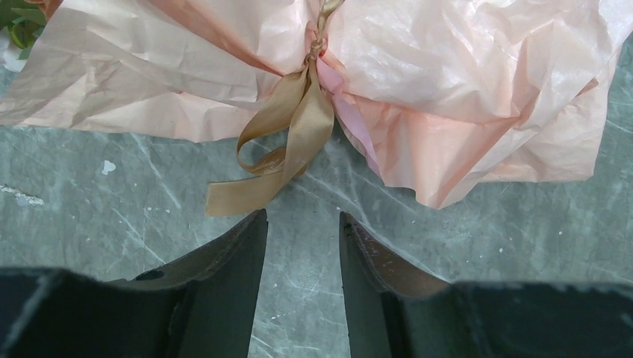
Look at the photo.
Operator question: is the salmon-pink paper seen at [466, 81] on the right of the gripper? Answer yes or no.

Yes.

How far ahead along the tool axis is the salmon-pink paper from the TCP? I need it in cm. Leave out the unit.

7.9

Along the gripper's forward direction, how far do the fingertips have left to the tan ribbon seen at [297, 110]? I need it in cm. Leave out the unit.

6.6

Sideways move to line up with the tan ribbon seen at [297, 110], please. I need it in cm. Leave out the unit. Use signs: + is left.

0.5

